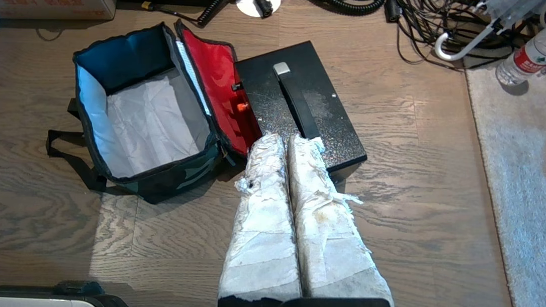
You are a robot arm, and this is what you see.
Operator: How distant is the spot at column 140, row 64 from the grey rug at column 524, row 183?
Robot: The vector from the grey rug at column 524, row 183 to the spot at column 140, row 64 has a length of 89 cm.
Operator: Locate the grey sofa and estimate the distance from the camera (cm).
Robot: I can't find the grey sofa in this picture.
